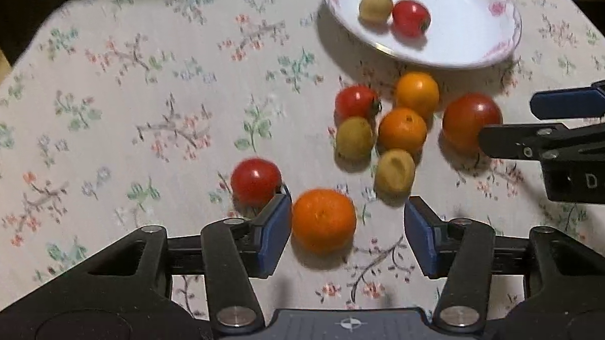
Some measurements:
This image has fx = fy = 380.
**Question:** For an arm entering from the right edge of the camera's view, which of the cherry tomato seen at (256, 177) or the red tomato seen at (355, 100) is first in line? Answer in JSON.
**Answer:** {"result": "the red tomato"}

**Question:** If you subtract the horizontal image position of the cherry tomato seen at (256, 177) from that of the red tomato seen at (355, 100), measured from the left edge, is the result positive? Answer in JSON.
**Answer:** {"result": "yes"}

